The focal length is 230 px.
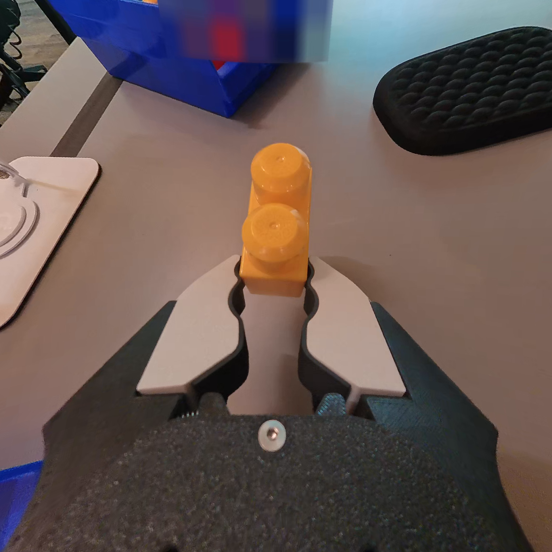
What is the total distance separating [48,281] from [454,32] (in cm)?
54.4

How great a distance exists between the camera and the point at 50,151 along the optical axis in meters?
0.328

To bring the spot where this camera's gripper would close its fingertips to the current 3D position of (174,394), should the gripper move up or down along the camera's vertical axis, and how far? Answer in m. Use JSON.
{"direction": "down", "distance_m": 0.040}

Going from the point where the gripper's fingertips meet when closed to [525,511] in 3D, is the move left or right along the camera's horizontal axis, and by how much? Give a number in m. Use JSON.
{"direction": "right", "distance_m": 0.138}

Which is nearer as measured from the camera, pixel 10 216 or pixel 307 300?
pixel 307 300

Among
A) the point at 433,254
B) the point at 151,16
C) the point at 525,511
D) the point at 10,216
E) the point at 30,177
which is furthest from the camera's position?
the point at 30,177

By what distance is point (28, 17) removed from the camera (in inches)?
101.33

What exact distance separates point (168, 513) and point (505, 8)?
1.720 ft

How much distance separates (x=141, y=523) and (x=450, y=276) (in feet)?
0.703

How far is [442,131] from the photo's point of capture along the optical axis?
0.677ft

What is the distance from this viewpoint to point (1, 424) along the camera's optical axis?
19.4cm

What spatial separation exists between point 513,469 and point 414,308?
0.102 m

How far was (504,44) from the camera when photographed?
0.228 m

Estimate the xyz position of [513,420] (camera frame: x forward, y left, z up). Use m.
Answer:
(0.142, -0.145, -0.088)

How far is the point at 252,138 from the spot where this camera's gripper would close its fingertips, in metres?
0.199

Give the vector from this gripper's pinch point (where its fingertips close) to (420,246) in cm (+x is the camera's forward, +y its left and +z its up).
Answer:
(4.8, -12.0, 1.5)

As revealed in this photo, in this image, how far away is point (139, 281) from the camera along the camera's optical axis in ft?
0.736

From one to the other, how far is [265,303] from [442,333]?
133 millimetres

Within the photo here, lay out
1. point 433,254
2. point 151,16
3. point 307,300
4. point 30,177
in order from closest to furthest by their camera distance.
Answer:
1. point 307,300
2. point 433,254
3. point 151,16
4. point 30,177

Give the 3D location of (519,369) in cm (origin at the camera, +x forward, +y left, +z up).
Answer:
(15.0, -15.8, -6.1)

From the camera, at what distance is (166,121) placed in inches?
12.22

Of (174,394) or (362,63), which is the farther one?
(362,63)

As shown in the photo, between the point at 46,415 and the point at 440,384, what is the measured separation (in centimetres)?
27.9

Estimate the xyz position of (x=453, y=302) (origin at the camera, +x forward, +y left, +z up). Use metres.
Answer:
(0.172, -0.132, -0.020)

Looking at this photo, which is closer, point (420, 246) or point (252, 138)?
point (420, 246)

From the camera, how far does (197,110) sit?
0.308 meters

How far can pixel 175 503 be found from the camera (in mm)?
40
